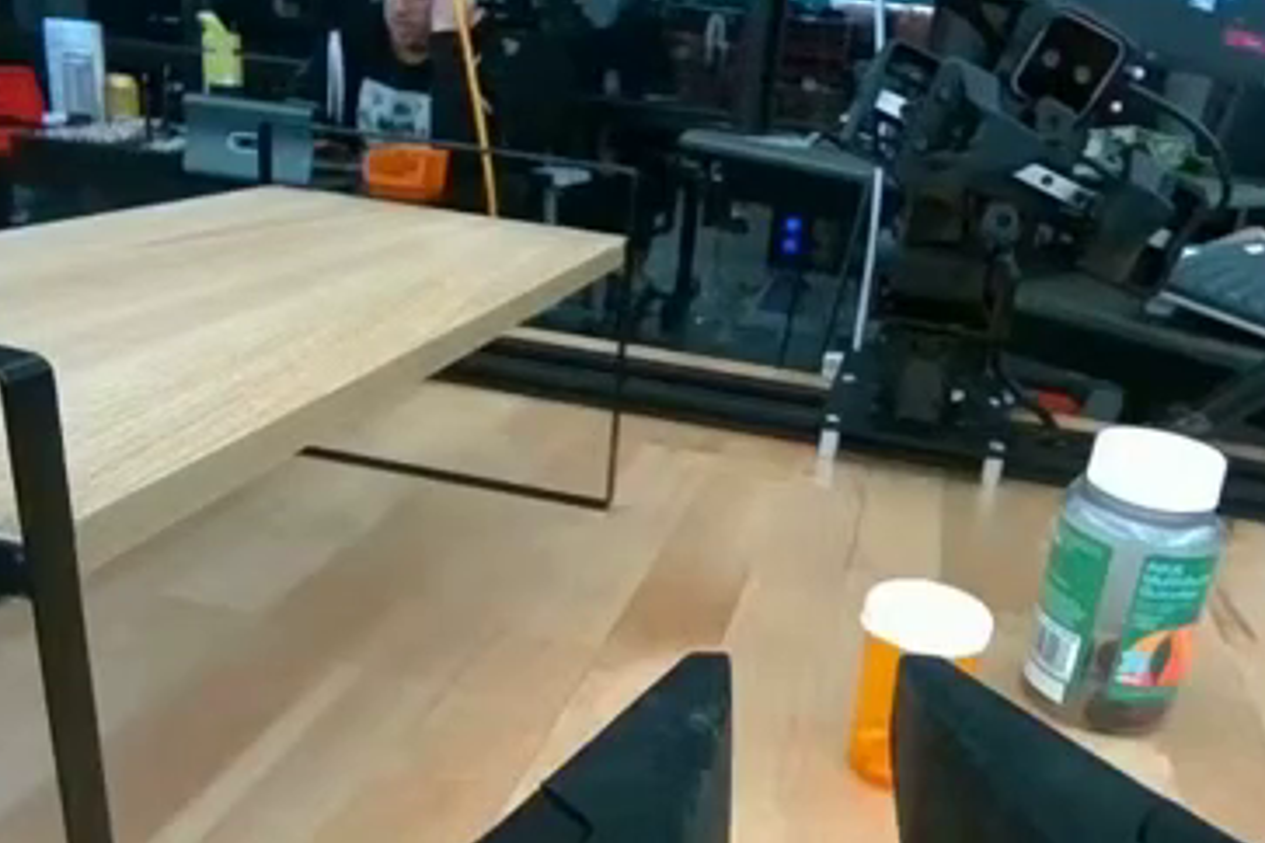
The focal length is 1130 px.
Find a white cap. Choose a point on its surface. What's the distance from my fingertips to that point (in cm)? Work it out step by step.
Where the fingertips would meet: at (818, 712), depth ≈ 11.0 cm
White cap: at (1148, 468), depth ≈ 45.7 cm
Ahead = object depth − fingertip depth = 45.7 − 11.0 = 34.7 cm
Right of the fingertips ≈ 16.6 cm
Down from the fingertips ≈ -3.8 cm
Distance = √(ahead² + right² + down²) = √(34.7² + 16.6² + (-3.8)²) = 38.7 cm
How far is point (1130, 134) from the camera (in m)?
0.579
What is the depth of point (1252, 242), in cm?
128.9
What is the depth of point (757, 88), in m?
1.774
